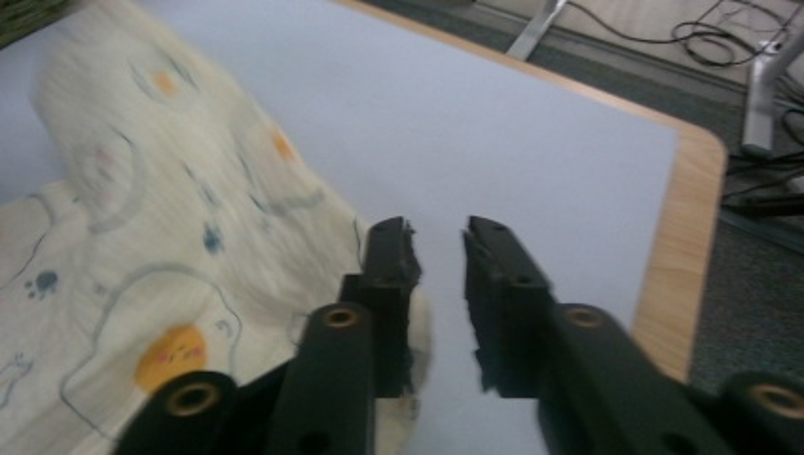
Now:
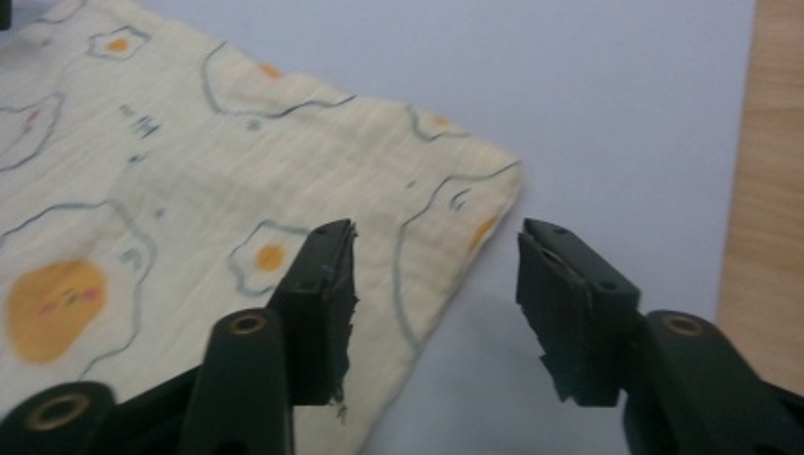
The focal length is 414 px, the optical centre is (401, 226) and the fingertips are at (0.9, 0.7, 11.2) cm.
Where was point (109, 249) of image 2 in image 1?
[208, 317]
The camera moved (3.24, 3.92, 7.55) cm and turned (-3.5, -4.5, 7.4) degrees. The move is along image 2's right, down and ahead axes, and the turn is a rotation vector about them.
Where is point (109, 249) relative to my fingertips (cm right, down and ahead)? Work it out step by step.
In image 1: (208, 317)
Lens distortion: small
Corrected for the turn = (208, 317) rotated by (3.5, 4.5, -7.4) degrees = (259, 309)
Shift in x = 259 - 109 = 150 px
Pixels from centre = 259 - 401 = -142 px
Depth = (focal length · move right - pixels from centre · move ahead) / shift = (414 · 3.24 - (-142) · 7.55) / 150 = (1341.36 - (-1072.1)) / 150 = 2413.46 / 150 = 16.1 cm
Right of the camera = (x - centre x) · depth / focal length = (109 - 401) · 16.1 / 414 = -11.4 cm
Down from the camera = (y - centre y) · depth / focal length = (249 - 226) · 16.1 / 414 = 0.9 cm
Offset = (right, down, depth) - fingertips = (-11.4, 0.9, 16.1) - (0.9, 0.7, 11.2) = (-12.3, 0.2, 4.9) cm
Between the fingers? no
